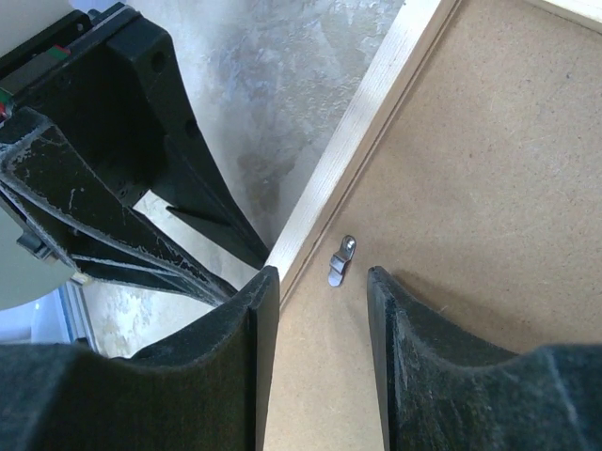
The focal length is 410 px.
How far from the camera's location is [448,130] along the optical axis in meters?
0.144

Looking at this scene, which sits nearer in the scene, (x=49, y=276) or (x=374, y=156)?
(x=374, y=156)

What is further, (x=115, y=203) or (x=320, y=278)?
(x=320, y=278)

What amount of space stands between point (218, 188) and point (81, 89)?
0.066 meters

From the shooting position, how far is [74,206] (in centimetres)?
14.6

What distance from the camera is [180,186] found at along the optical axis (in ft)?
0.651

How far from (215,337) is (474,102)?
11.4 cm

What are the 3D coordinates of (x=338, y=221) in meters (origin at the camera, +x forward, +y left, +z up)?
(0.181, -0.017, 0.002)

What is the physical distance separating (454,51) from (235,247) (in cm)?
13.7

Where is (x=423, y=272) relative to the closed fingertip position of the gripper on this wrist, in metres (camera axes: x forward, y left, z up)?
(0.002, -0.038, 0.000)

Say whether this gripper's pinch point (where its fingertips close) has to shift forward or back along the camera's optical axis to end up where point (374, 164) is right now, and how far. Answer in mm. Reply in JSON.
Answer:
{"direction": "forward", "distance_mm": 19}

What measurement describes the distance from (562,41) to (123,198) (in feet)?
0.629

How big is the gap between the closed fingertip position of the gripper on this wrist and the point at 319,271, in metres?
0.039

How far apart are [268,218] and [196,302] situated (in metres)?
0.101

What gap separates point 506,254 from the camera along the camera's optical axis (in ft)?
0.420

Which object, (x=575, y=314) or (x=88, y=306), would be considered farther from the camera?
(x=88, y=306)

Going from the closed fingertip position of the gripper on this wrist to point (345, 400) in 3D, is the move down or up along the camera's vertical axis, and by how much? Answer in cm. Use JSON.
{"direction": "down", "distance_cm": 5.9}

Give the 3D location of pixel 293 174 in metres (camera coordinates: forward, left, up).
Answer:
(0.210, 0.004, 0.026)

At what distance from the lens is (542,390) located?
0.034 meters

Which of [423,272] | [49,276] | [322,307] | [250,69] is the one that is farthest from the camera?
[49,276]

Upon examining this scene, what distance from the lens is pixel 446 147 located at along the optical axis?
0.145m

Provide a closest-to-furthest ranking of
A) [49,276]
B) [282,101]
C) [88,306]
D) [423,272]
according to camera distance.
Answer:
[423,272], [282,101], [49,276], [88,306]

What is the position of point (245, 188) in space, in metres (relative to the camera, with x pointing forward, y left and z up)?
(0.243, 0.032, 0.022)

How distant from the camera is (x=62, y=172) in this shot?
0.456 feet

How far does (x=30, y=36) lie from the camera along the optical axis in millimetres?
141

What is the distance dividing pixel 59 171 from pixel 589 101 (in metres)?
0.164

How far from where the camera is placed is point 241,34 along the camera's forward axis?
0.813 ft
